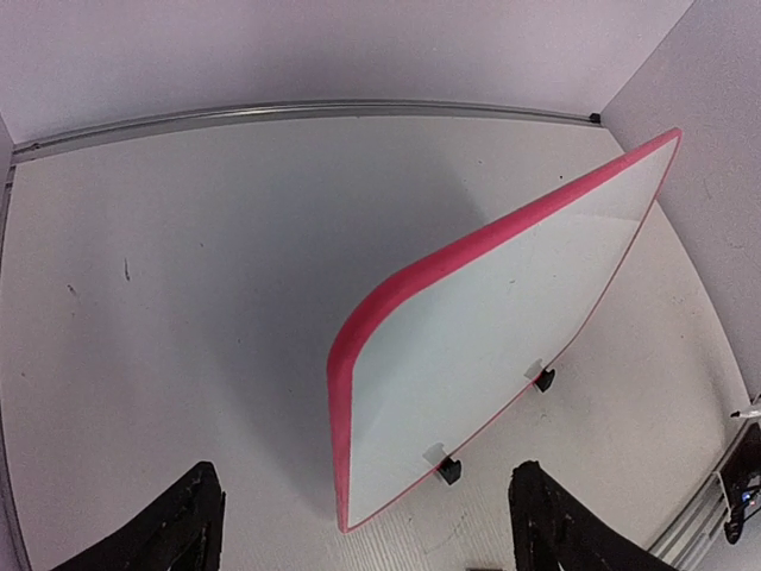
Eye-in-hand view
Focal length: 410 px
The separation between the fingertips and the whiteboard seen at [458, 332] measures 2.8 inches.
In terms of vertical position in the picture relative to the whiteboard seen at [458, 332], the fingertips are further down.
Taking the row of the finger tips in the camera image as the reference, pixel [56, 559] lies below it.
